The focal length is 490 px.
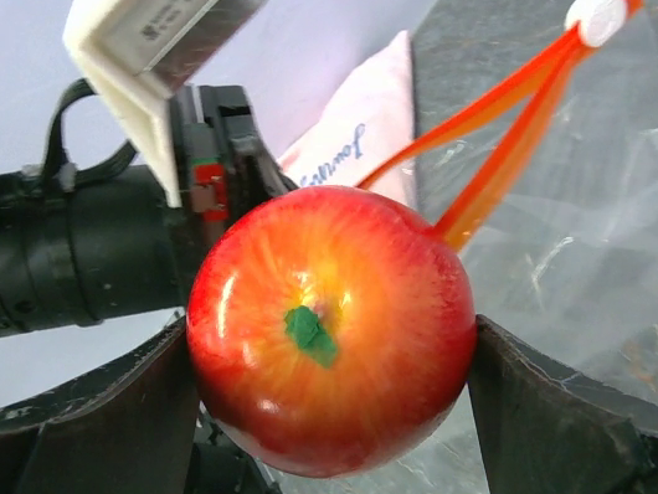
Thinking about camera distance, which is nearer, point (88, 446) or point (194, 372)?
point (88, 446)

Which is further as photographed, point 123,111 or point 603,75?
point 603,75

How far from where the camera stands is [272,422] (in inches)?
4.21

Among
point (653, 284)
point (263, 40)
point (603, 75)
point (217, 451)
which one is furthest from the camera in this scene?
point (263, 40)

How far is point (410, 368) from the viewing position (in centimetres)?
10.6

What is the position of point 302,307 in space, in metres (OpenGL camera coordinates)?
(-0.006, -0.013, -0.105)

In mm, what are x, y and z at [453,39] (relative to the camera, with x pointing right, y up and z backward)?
(158, 262, -615)

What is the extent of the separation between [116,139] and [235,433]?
1.916ft

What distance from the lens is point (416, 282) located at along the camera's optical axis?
0.109m

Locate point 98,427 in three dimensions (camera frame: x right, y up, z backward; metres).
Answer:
(-0.037, -0.029, -0.077)

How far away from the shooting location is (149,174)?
17.6 centimetres

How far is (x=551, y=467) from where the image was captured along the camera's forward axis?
81 mm

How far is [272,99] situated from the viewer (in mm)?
699

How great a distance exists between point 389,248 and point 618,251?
337 millimetres

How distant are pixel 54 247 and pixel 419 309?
0.128 m

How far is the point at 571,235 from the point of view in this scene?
0.402 meters

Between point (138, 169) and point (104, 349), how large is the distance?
63.9 cm

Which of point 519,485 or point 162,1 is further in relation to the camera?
point 162,1

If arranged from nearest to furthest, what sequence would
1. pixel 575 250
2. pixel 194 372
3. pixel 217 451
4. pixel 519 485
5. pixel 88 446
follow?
pixel 88 446
pixel 519 485
pixel 194 372
pixel 575 250
pixel 217 451

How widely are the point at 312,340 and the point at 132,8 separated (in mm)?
92

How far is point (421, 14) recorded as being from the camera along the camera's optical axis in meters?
0.692

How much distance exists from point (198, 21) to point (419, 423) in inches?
4.52

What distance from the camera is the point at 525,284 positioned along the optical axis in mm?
409
